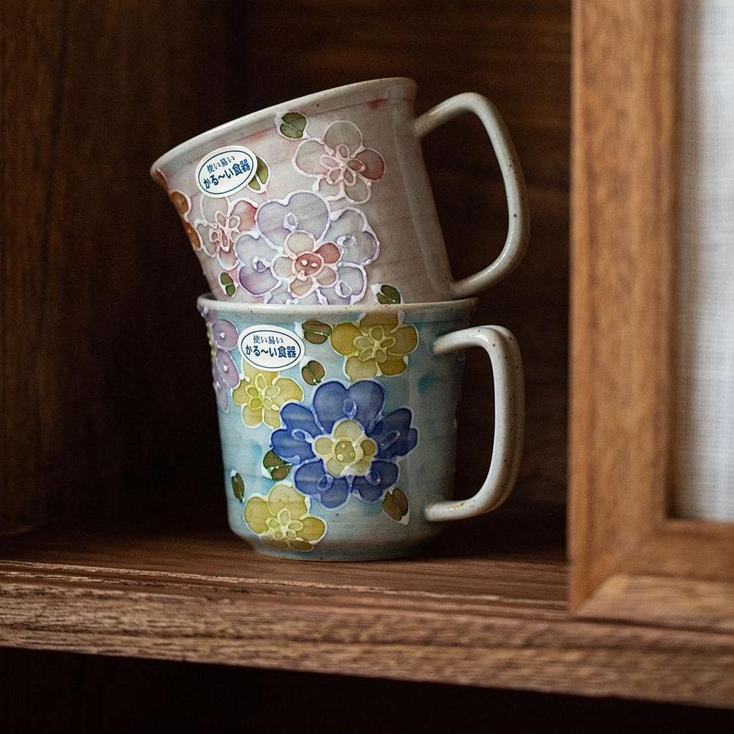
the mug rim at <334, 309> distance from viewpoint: 52.9 cm.
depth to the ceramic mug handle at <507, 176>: 55.6 cm.
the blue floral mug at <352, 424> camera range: 53.7 cm.
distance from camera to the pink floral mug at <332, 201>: 53.3 cm.
